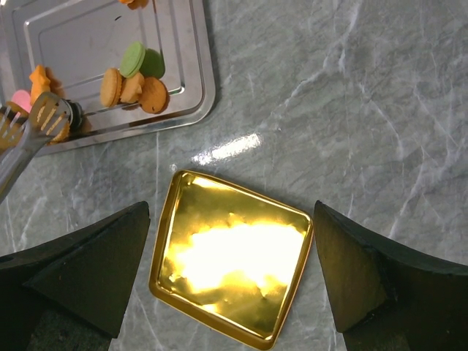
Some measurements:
If you stood opposite the camera facing the lens, which side is the green cookie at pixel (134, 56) on, left or right? -> right
To grab the green cookie, should the gripper head left or right in the camera's view? -> left
